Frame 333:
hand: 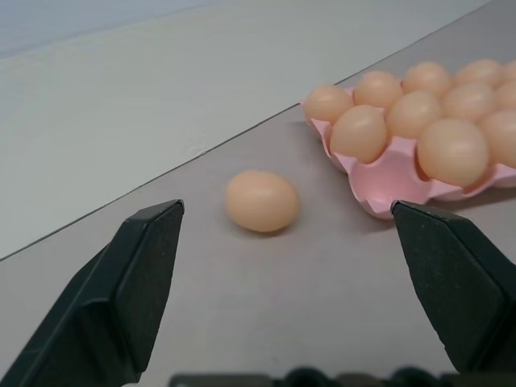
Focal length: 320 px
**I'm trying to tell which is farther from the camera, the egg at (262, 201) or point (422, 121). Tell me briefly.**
Point (422, 121), I'd say.

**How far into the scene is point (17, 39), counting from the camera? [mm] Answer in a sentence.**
The depth is 441 millimeters.

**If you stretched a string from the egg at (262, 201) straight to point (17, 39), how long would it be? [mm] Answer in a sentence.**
I get 483 millimeters.

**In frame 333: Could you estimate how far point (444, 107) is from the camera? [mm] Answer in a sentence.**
I'd estimate 240 millimeters.

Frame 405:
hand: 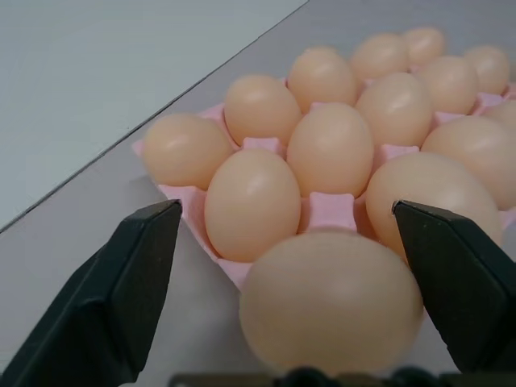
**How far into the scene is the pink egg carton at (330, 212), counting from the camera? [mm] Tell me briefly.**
121 millimeters, roughly.

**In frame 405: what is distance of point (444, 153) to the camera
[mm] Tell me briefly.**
Roughly 127 millimeters from the viewpoint.

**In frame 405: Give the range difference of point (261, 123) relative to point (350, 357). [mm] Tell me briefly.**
Around 81 millimeters deeper.

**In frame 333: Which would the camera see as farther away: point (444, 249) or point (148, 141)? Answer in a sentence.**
Point (148, 141) is more distant.

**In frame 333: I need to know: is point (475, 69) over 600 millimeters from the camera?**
No.

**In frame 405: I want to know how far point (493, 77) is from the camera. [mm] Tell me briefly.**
Close to 191 millimeters.

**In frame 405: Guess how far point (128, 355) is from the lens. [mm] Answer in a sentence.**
Its depth is about 64 millimeters.

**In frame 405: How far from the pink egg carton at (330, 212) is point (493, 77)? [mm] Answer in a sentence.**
I'd say 158 millimeters.

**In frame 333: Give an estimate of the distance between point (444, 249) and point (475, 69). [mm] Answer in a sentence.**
I'd say 276 millimeters.

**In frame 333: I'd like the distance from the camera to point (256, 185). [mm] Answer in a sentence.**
Its depth is about 189 millimeters.

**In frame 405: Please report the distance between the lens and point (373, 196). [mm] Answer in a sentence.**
Its depth is about 117 millimeters.

